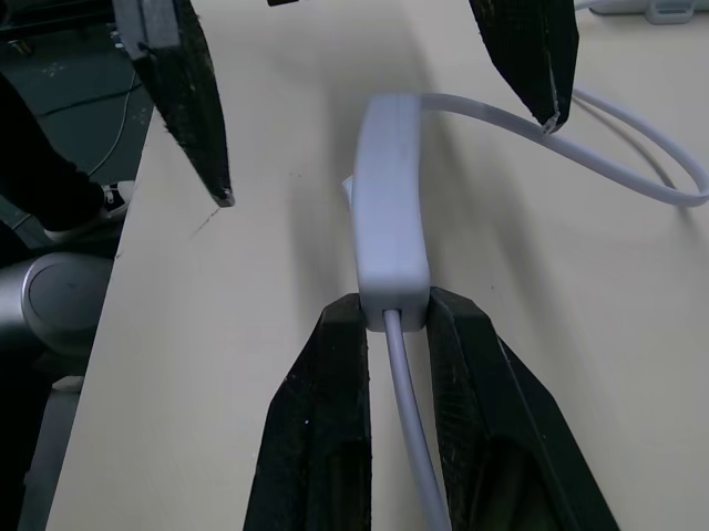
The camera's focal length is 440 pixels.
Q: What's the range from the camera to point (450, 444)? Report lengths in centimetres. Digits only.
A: 7.3
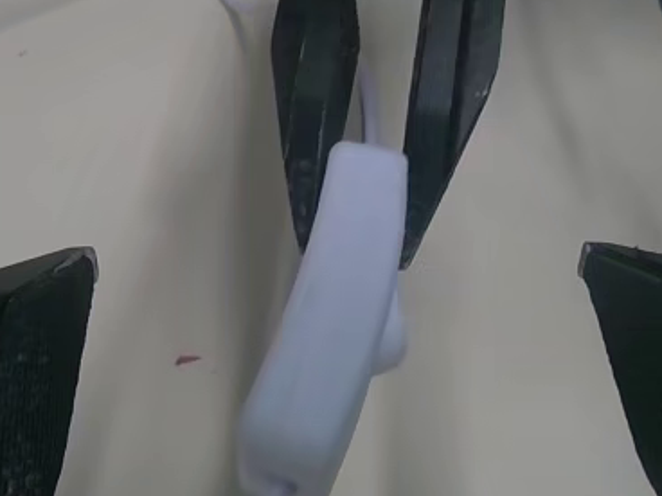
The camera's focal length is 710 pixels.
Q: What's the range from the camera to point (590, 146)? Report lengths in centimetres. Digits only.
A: 24.6
